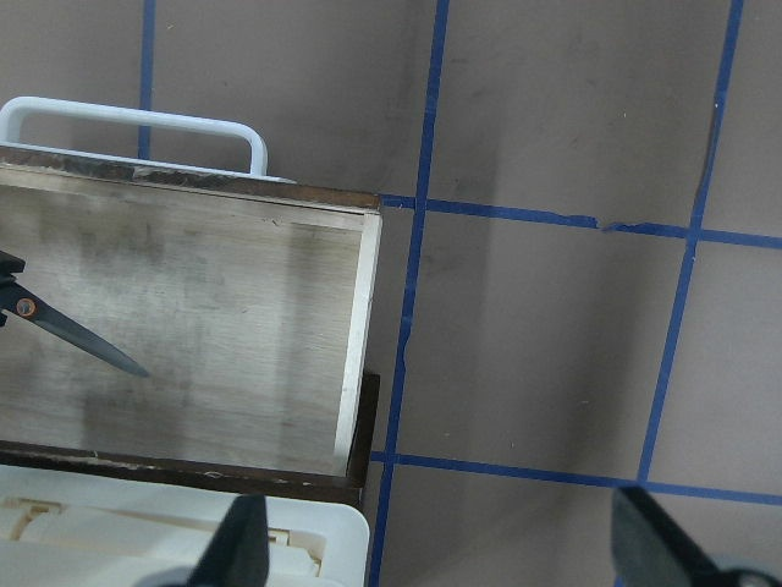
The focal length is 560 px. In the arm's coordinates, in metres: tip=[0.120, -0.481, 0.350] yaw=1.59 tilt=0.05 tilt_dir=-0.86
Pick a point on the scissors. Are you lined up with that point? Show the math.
Scissors: pixel (20, 302)
Going straight down, the gripper lands at: (423, 308)
Error right in the image ~ -0.220 m
Error up in the image ~ 0.039 m
Image right, in the arm's axes = (cos(yaw), sin(yaw)) = (cos(1.59), sin(1.59)) = (-0.019, 1.000)
Image up, in the arm's axes = (-sin(yaw), cos(yaw)) = (-1.000, -0.019)
Move = error right * image right + error up * image up = -0.220 * (-0.019, 1.000) + 0.039 * (-1.000, -0.019) = (-0.035, -0.221) m
New position = tip + move = (0.120, -0.481) + (-0.035, -0.221) = (0.085, -0.702) m
Length of the move = sqrt((-0.035)**2 + (-0.221)**2) = 0.224 m
Lined up (within 0.02 m)? 0.224 >= 0.02, so no
